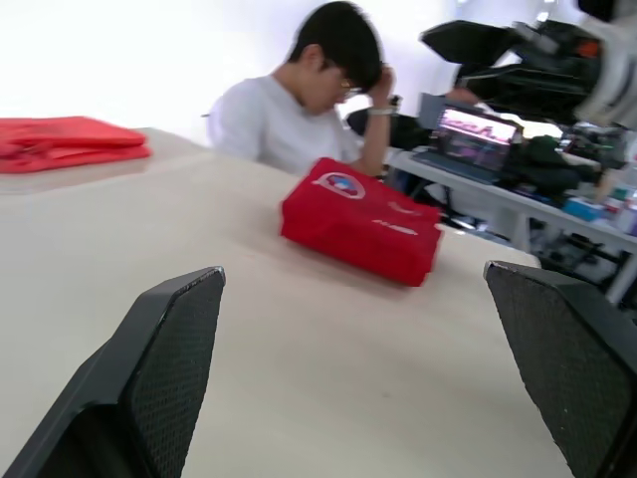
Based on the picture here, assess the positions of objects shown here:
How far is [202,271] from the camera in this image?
0.095 metres

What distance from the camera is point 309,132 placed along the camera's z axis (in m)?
1.033

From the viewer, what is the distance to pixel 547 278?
81mm

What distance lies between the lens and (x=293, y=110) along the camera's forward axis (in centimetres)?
100.1

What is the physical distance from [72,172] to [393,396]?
0.479m

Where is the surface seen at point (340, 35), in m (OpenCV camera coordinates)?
(0.049, -0.474, 0.898)

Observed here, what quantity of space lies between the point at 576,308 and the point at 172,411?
7.4cm

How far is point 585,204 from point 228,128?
1.029 m

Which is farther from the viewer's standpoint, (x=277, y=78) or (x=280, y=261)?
(x=277, y=78)

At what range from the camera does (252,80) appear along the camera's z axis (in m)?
0.952

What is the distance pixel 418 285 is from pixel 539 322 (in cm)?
34.5

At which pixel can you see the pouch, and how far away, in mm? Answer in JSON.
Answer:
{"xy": [360, 218], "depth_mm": 418}

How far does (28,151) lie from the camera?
48.8 centimetres

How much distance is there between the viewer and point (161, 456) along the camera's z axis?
0.213 feet

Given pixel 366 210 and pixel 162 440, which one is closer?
pixel 162 440

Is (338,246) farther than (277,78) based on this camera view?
No

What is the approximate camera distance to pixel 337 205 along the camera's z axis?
0.423 m

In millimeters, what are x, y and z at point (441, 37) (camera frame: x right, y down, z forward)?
(107, -180, 343)

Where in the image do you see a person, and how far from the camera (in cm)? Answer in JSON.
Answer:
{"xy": [298, 111], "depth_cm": 101.4}

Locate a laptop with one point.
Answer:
[478, 134]
